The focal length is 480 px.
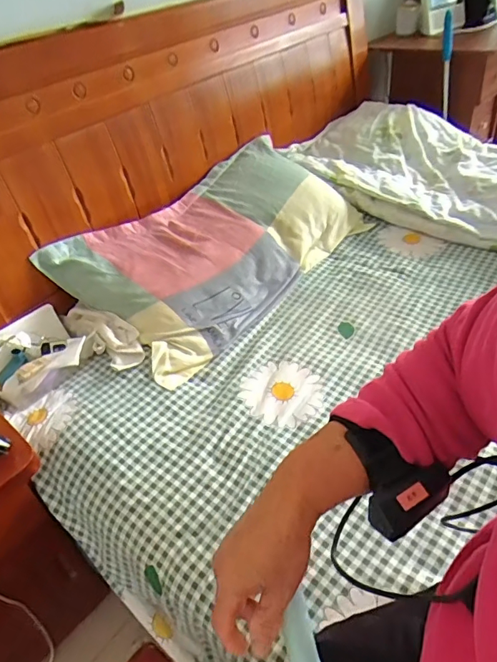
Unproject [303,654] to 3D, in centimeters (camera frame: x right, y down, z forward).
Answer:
(4.4, 26.3, 38.6)

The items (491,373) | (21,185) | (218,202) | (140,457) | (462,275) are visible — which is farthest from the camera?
(218,202)

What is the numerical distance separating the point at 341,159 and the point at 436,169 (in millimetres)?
262

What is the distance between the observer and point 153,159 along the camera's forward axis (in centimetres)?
109.8

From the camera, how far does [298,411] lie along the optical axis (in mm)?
772

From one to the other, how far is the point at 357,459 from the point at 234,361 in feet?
1.75

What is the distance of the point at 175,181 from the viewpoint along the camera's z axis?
1171 mm

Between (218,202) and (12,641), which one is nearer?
(12,641)

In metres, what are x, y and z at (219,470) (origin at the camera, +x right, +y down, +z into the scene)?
(-0.043, 0.209, 0.710)

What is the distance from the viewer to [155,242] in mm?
1037

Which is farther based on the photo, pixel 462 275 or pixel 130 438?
pixel 462 275

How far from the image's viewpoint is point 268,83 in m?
1.33

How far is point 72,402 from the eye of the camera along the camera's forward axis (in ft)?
2.73

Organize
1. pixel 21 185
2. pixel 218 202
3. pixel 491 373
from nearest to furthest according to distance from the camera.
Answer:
pixel 491 373, pixel 21 185, pixel 218 202

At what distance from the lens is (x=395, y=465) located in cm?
37.8

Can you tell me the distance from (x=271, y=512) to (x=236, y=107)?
3.814 ft

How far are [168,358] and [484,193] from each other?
0.86 metres

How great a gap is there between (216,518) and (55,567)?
395mm

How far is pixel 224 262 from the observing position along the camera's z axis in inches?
40.00

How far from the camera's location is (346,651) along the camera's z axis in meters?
0.42

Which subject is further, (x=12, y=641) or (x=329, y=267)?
(x=329, y=267)

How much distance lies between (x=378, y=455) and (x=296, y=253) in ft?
2.54

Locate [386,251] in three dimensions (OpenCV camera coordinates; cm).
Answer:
(32.4, -18.6, 111.2)
